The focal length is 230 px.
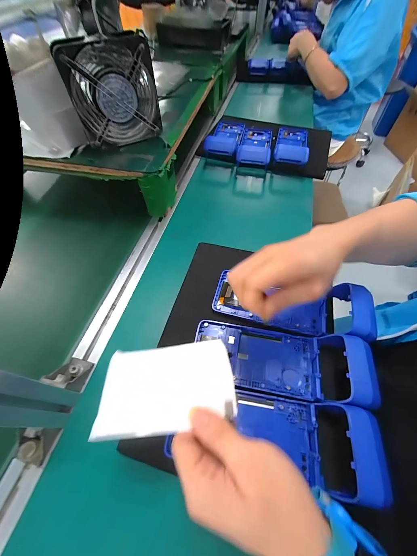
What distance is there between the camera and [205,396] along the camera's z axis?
0.719 ft

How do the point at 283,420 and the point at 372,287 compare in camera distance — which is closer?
the point at 283,420

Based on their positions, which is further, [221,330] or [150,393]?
[221,330]

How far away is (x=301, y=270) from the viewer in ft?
0.698

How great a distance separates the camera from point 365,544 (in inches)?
6.61

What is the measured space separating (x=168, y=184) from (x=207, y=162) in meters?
0.208

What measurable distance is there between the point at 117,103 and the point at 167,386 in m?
0.475

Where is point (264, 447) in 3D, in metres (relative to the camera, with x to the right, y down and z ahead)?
(0.043, 0.130, 0.175)

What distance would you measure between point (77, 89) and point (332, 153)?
45.29 inches

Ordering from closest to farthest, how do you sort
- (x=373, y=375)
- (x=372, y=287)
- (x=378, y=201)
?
1. (x=373, y=375)
2. (x=372, y=287)
3. (x=378, y=201)

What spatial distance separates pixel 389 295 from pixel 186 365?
0.704m

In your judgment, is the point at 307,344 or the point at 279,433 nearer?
the point at 279,433

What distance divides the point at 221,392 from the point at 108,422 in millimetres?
102

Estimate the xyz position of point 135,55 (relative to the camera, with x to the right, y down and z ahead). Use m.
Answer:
(-0.119, -0.364, 0.372)

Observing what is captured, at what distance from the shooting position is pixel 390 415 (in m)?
0.240

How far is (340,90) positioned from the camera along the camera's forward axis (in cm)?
80.1

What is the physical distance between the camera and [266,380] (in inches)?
11.73

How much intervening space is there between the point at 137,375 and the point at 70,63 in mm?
459

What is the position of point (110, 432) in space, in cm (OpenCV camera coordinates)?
(-8.0, 12.6, 18.6)

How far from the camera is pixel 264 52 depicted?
4.218 ft

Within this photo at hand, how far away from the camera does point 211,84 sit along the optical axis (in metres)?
0.682

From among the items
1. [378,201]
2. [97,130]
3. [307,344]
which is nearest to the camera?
[307,344]

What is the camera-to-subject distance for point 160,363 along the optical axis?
9.48 inches
